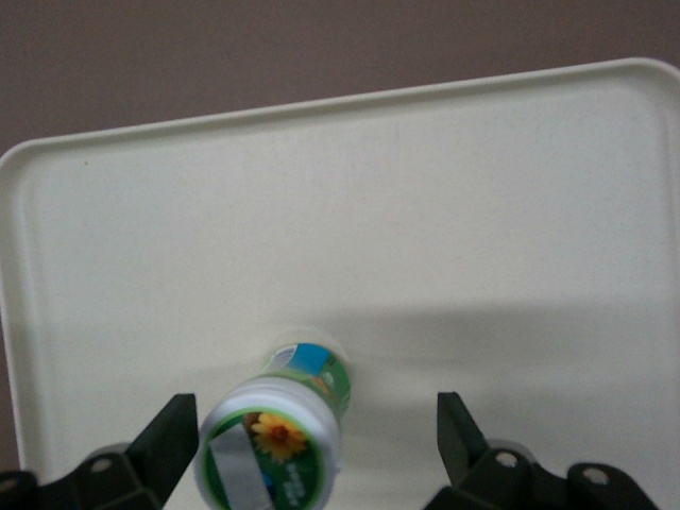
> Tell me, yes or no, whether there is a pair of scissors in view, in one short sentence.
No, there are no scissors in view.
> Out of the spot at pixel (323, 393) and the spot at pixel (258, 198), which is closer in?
the spot at pixel (323, 393)
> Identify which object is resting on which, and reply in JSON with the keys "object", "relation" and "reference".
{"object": "small container with a flower on its lid", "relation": "on", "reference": "cream tray"}
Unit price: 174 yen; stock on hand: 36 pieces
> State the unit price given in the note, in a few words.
174 yen
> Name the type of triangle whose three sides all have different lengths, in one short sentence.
A triangle with three sides of different lengths is called scalene.
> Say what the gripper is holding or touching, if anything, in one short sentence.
The gripper doesn't appear to be holding anything; its black fingers are open.
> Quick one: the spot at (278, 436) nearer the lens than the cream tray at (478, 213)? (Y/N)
Y
